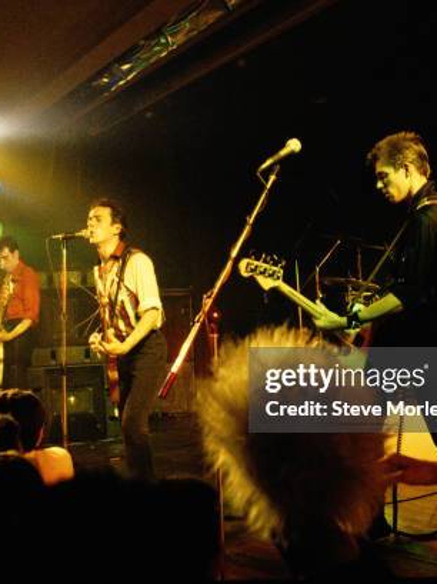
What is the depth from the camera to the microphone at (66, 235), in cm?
441.2
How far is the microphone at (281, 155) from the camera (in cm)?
360.3
